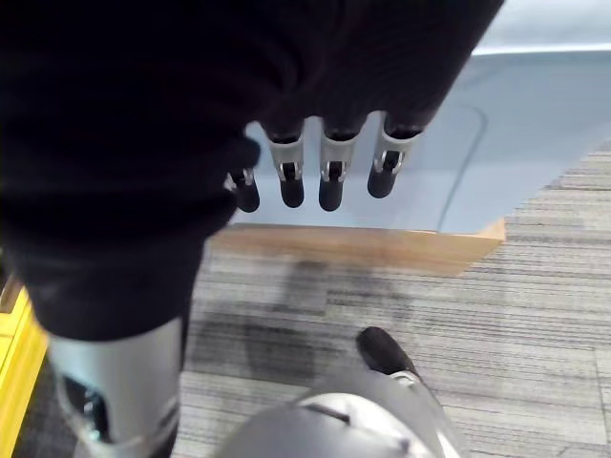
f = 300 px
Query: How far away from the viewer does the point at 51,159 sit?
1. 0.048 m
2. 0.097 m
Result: 1.
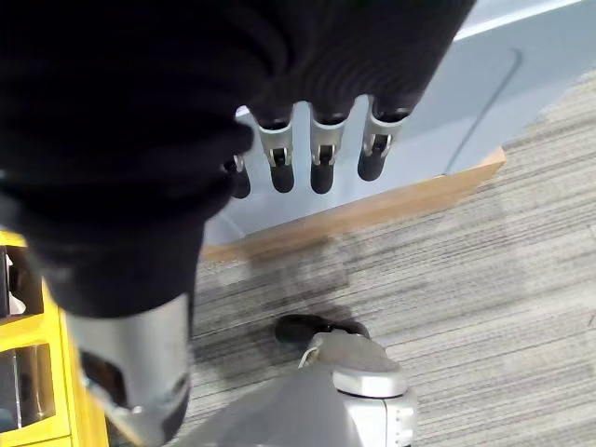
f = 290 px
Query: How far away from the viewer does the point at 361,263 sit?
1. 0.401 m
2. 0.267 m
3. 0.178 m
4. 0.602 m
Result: 4.
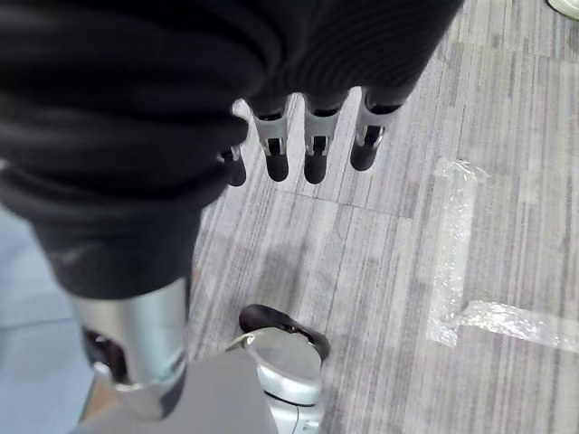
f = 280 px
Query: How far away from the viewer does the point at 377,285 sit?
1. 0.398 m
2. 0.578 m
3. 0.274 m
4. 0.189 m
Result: 2.
